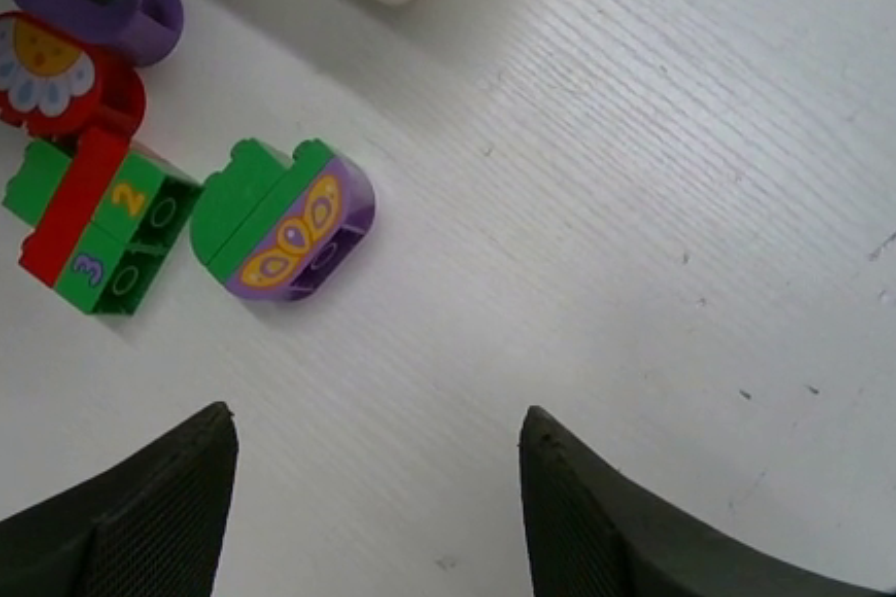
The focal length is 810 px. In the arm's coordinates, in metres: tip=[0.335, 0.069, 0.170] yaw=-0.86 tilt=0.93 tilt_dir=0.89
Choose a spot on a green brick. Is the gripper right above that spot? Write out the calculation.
Green brick: at (108, 272)
Going straight down, the gripper lands at: (492, 389)
Offset right in the image: about -0.144 m
Offset up in the image: about 0.043 m
Image right, in the arm's axes = (cos(yaw), sin(yaw)) = (cos(-0.86), sin(-0.86)) = (0.652, -0.758)
Image up, in the arm's axes = (-sin(yaw), cos(yaw)) = (0.758, 0.652)
Move = offset right * image right + offset up * image up = -0.144 * (0.652, -0.758) + 0.043 * (0.758, 0.652) = (-0.061, 0.137) m
New position = tip + move = (0.335, 0.069) + (-0.061, 0.137) = (0.274, 0.206) m
Distance to move = sqrt((-0.061)^2 + 0.137^2) = 0.150 m
Lined up (within 0.02 m)? 0.150 >= 0.02, so no
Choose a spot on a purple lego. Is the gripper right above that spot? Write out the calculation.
Purple lego: at (141, 25)
Going straight down, the gripper lands at: (492, 389)
Offset right in the image: about -0.134 m
Offset up in the image: about 0.140 m
Image right, in the arm's axes = (cos(yaw), sin(yaw)) = (cos(-0.86), sin(-0.86)) = (0.652, -0.758)
Image up, in the arm's axes = (-sin(yaw), cos(yaw)) = (0.758, 0.652)
Move = offset right * image right + offset up * image up = -0.134 * (0.652, -0.758) + 0.140 * (0.758, 0.652) = (0.019, 0.193) m
New position = tip + move = (0.335, 0.069) + (0.019, 0.193) = (0.354, 0.262) m
Distance to move = sqrt(0.019^2 + 0.193^2) = 0.194 m
Lined up (within 0.02 m)? 0.194 >= 0.02, so no
